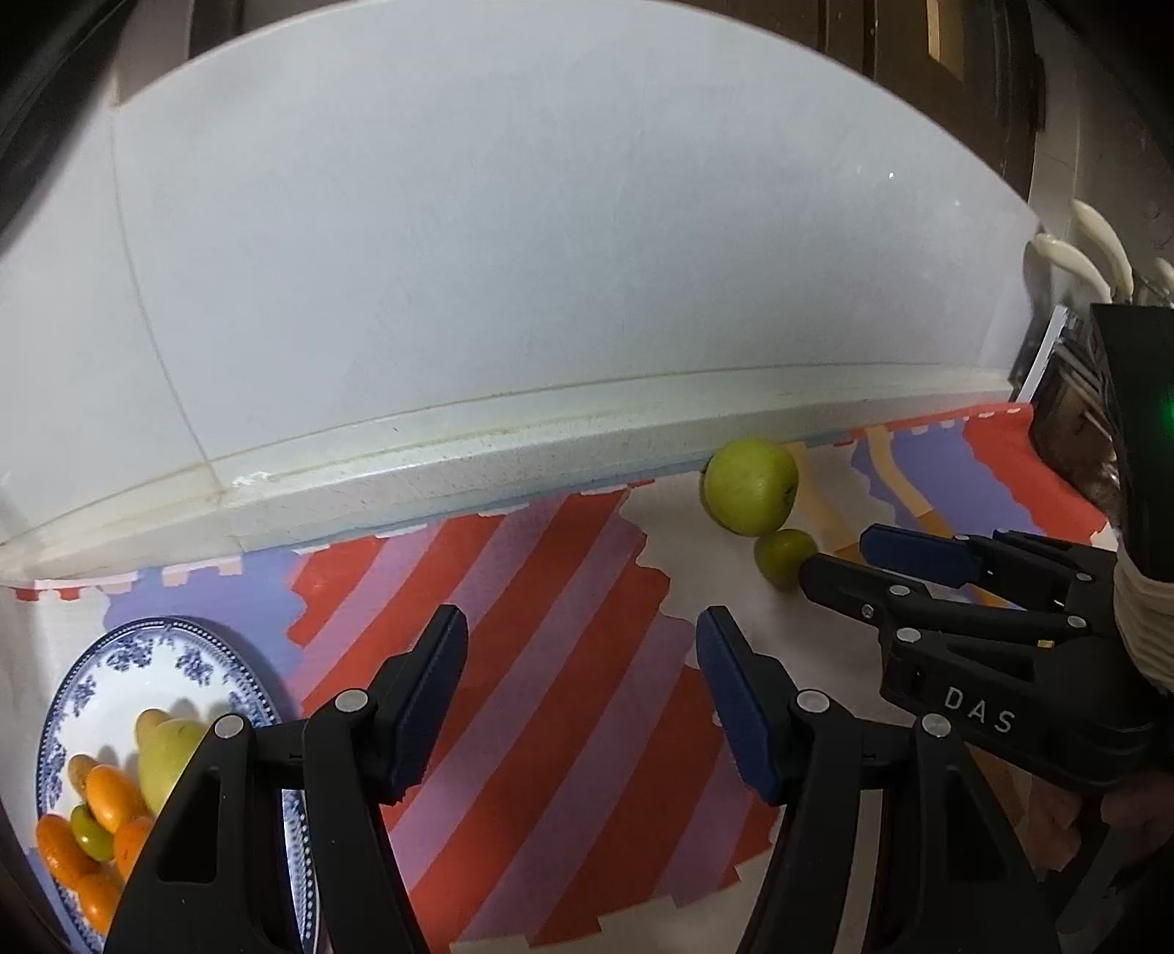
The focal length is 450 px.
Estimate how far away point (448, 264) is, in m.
0.153
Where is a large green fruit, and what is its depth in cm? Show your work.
Position in the image: (752, 478)
Edge pixels: (737, 533), (761, 439)
Span in pixels = √((761 − 737)² + (533 − 439)²) = 97 px
True span ≈ 4.7 cm
Depth = focal length × true span ÷ span in pixels = 450 × 4.7 ÷ 97 = 21.8 cm
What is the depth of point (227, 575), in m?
0.179
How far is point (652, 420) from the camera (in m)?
0.222
